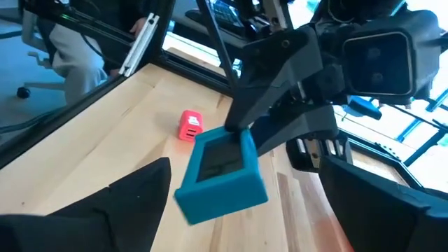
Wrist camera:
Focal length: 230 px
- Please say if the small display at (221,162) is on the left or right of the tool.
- Left
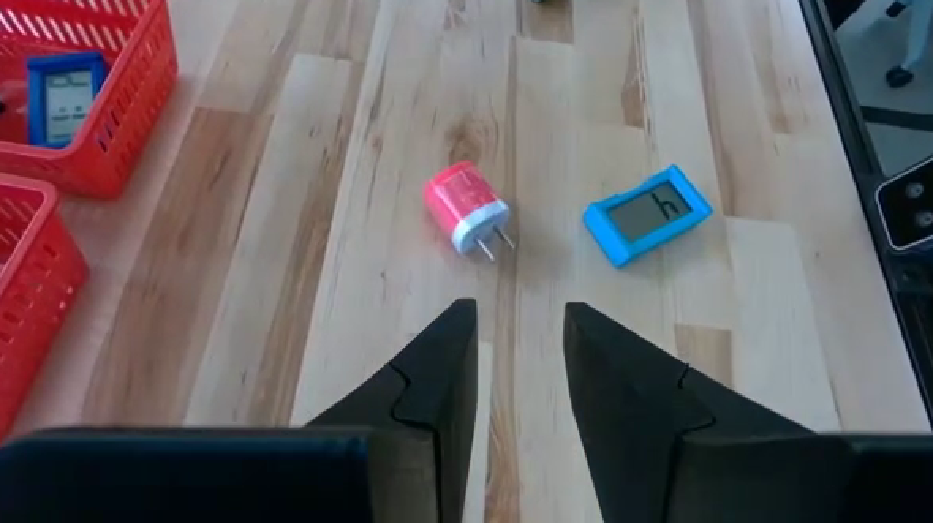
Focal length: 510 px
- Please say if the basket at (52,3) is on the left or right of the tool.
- Left
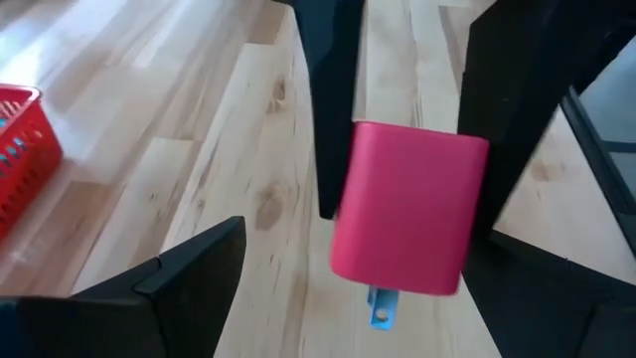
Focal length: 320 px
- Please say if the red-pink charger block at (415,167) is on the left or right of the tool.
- Right
